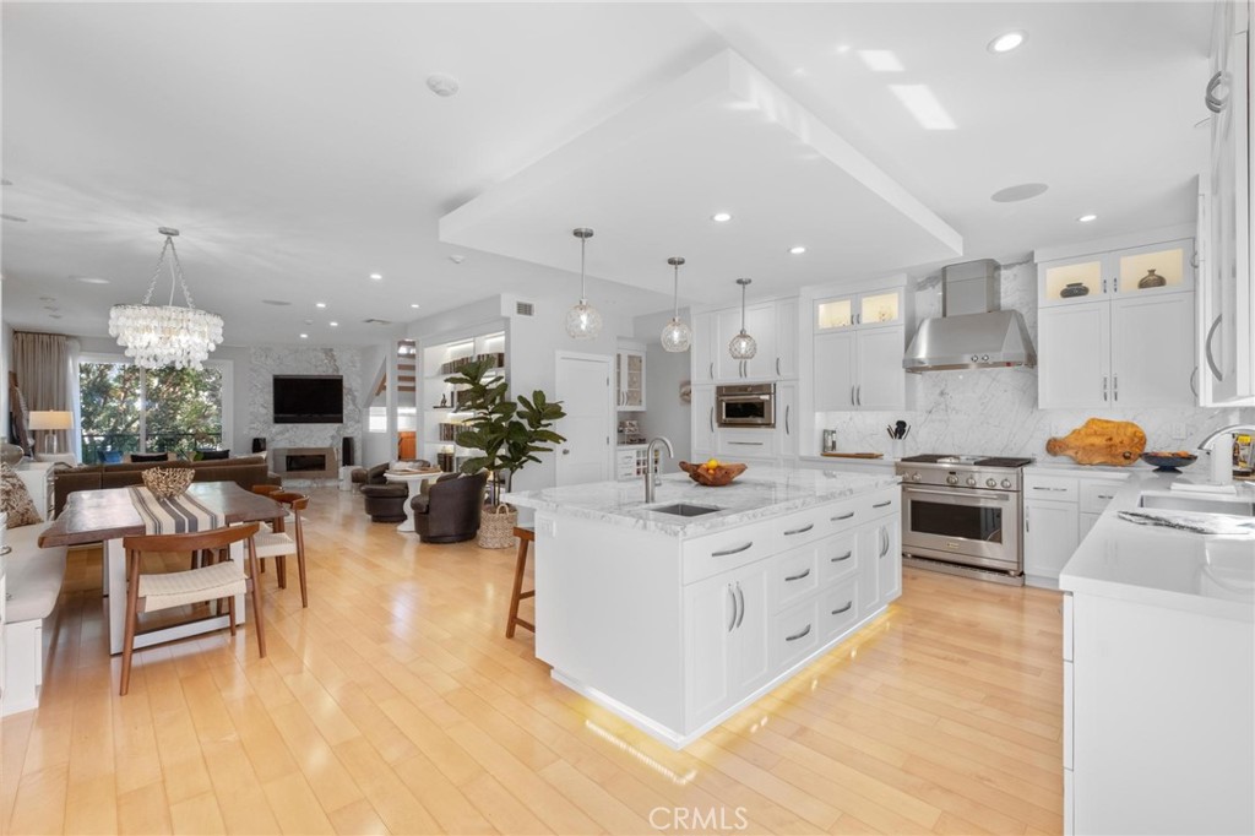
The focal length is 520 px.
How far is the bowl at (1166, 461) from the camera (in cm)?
375.0
